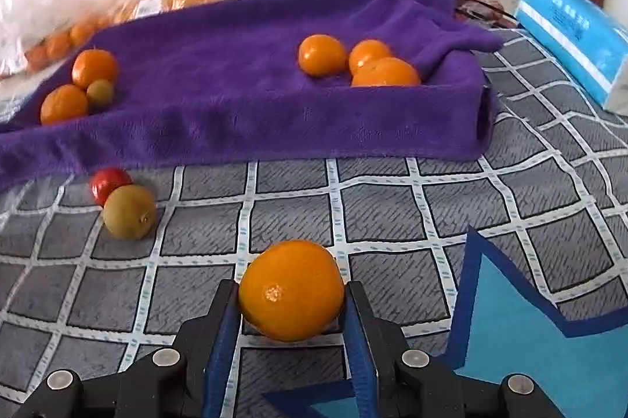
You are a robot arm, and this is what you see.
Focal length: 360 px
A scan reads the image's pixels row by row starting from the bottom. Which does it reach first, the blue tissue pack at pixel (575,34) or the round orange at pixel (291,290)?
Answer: the round orange
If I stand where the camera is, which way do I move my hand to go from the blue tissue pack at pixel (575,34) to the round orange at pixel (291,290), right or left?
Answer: left
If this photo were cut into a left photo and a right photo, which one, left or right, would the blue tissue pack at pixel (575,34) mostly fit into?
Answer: right
